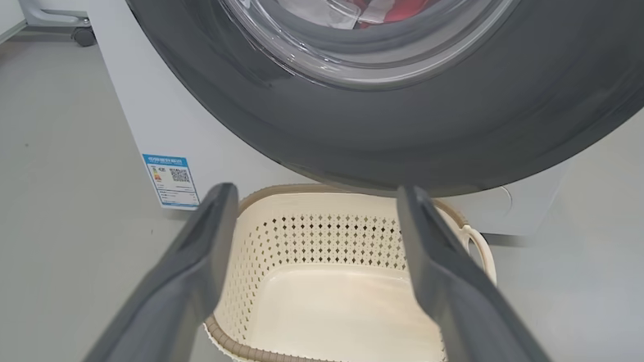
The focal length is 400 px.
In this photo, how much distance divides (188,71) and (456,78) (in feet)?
0.823

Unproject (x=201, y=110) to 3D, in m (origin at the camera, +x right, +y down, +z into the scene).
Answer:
(-0.138, -0.080, 0.456)

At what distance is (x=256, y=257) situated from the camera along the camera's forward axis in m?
0.498

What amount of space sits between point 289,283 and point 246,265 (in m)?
0.081

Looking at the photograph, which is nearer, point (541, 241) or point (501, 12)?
point (501, 12)

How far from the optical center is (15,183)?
660 mm

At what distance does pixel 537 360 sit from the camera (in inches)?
2.59

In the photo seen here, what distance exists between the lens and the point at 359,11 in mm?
399

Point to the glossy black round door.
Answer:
[619,48]

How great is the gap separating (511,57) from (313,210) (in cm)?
27.6

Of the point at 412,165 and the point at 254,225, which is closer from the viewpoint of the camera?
the point at 412,165

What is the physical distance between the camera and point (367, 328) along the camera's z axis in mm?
491

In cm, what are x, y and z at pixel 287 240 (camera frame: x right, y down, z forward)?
(-4.2, 7.4, 51.4)

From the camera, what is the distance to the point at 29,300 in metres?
0.520

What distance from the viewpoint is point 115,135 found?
0.738 m

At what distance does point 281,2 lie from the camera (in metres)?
0.382

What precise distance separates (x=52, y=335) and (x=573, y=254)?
0.678 m
